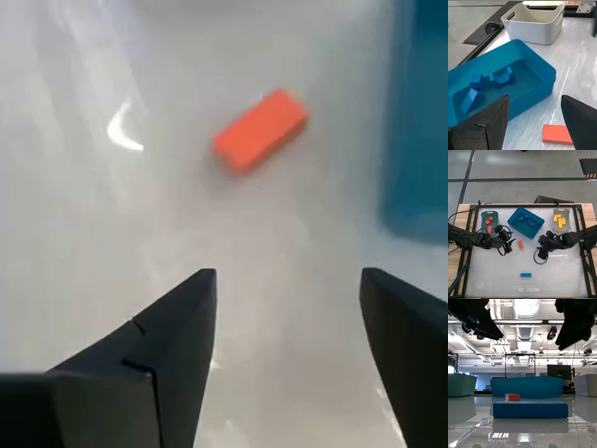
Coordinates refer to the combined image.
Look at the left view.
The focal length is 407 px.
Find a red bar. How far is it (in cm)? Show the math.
Pixel: (260, 128)
Edges: (225, 158), (299, 103)
Apparent span = √((299 − 225)² + (158 − 103)²) = 92 px
Actual span ≈ 6.1 cm
Depth = focal length × actual span / apparent span = 407 × 6.1 / 92 = 27.0 cm
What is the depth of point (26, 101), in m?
0.287
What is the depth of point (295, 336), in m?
0.228
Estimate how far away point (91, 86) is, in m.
0.289
